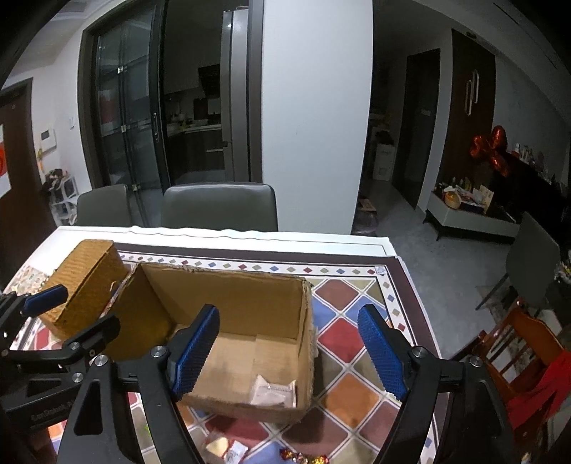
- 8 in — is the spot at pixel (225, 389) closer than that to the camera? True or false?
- false
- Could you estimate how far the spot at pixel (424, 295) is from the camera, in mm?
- roughly 1309 mm
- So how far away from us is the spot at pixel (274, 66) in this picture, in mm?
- roughly 868 mm
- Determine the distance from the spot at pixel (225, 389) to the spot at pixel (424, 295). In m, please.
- roughly 1.490 m
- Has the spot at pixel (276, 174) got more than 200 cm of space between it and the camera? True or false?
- false
